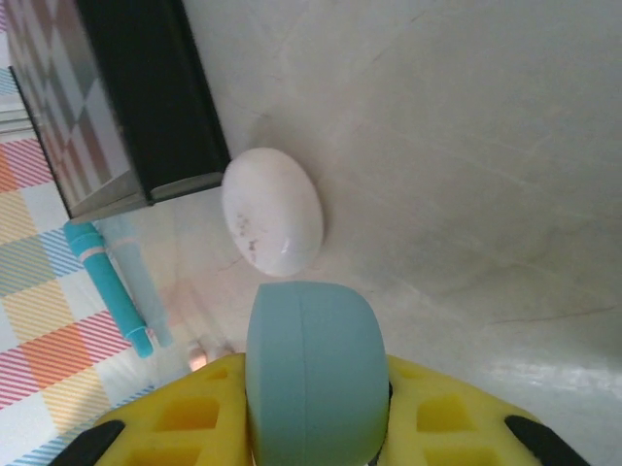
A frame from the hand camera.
I'd like the distance from the camera to the light blue charging case located at [311, 373]. A rough figure will do. Use a full sentence.
In this image, the depth of the light blue charging case located at [311, 373] is roughly 6 centimeters.
Depth estimate for point [399, 238], please. A rough figure will do. Use a full sentence.
The photo places point [399, 238] at a depth of 11 centimeters.
Tell me how far into the scene point [383, 52] sits, measured from the camera. A rough figure will do. Use a full sentence.
The distance from the camera to point [383, 52] is 10 centimeters.
Which object lies further away from the lens, point [70, 170] or point [221, 159]? Use a full sentence.
Between point [70, 170] and point [221, 159], the one lying at greater depth is point [70, 170].
I need the actual distance from the light blue charging case located at [311, 373] to point [476, 423], not the on-screen one. A rough figure will do. Use a full sentence.
The distance separating the light blue charging case located at [311, 373] and point [476, 423] is roughly 3 centimeters.
Tell me the distance between the camera and point [427, 40]. A rough figure will do. Use a full sentence.
Looking through the camera, point [427, 40] is about 9 centimeters away.
